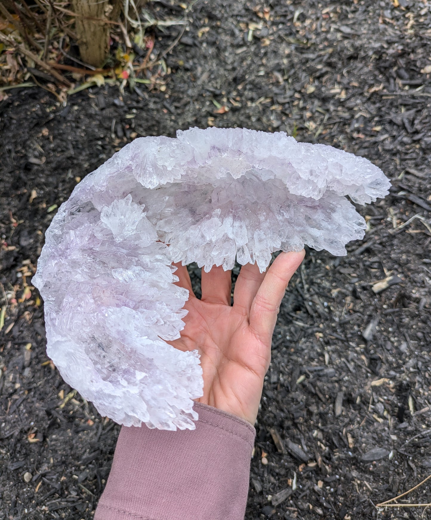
What length does the white quartz crystal near (197, 226) have? 21.5 centimeters
What distance separates the white quartz crystal near (197, 226) from the camera? 38.1 centimeters
